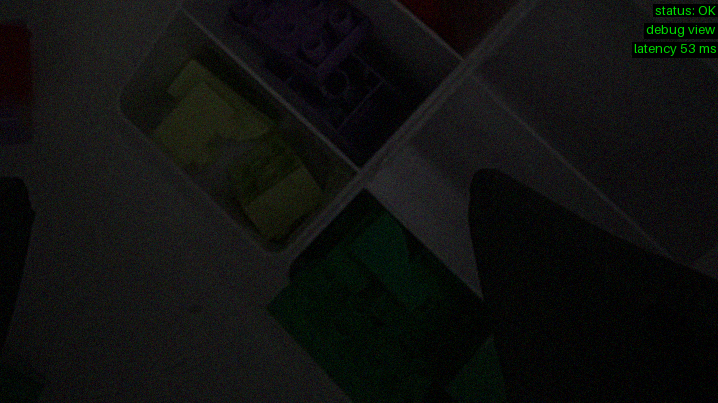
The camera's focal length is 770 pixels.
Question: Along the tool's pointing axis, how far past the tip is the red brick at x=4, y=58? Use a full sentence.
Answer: Measured along the approach axis, the fingertips are short of the red brick at x=4, y=58 by 144 mm.

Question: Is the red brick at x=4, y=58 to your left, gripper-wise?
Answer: yes

